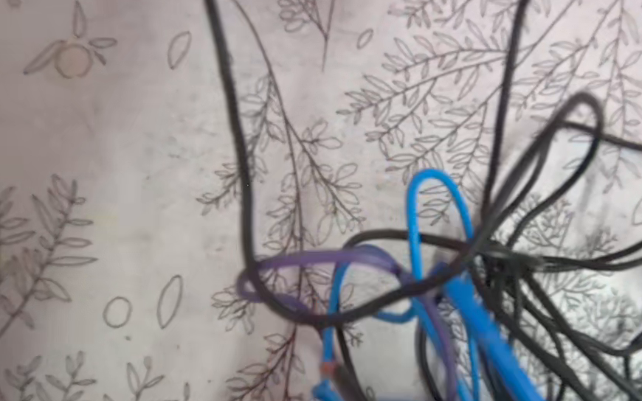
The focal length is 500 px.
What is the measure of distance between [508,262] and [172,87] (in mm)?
90

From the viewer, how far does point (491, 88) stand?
0.126m

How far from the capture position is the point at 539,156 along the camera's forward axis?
122mm

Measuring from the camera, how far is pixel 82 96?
128 millimetres

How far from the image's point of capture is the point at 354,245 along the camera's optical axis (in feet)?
0.394

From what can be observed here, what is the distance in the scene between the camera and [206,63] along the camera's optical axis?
129 mm

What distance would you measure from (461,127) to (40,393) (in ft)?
0.368

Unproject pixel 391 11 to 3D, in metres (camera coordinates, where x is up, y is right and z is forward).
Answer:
(0.045, 0.019, 0.130)

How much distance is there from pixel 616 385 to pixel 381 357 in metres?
0.061

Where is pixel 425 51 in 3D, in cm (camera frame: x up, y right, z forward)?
(3.6, 2.7, 12.8)

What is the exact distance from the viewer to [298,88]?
12.7cm

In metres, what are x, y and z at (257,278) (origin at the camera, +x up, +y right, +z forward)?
(-0.018, -0.014, 0.120)

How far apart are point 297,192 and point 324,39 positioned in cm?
3.7

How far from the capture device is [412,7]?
0.130m

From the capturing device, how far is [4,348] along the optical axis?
119 mm

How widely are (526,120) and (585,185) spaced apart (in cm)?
2.2

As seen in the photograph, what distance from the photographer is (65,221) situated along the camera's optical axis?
0.124m

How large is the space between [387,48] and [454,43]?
0.058 ft
